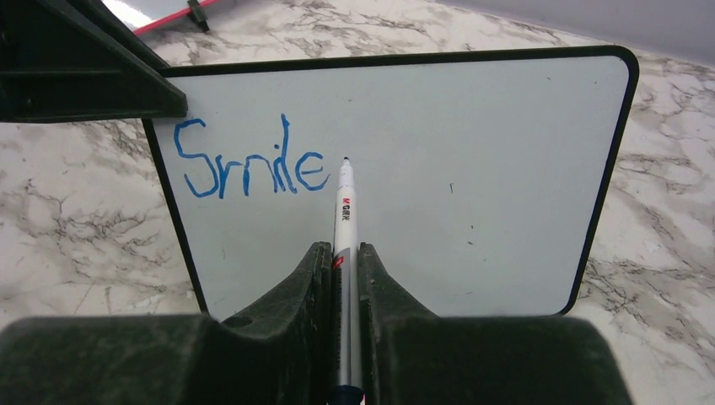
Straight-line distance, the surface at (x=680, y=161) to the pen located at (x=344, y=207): 461 millimeters.
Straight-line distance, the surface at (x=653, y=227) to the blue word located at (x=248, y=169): 405 millimeters.
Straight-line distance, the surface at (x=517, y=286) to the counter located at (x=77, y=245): 413 millimeters.
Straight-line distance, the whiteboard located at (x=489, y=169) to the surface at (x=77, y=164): 436 millimeters.
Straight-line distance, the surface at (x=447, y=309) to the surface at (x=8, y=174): 486 millimeters.
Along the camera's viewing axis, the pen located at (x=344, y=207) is 160 millimeters out.
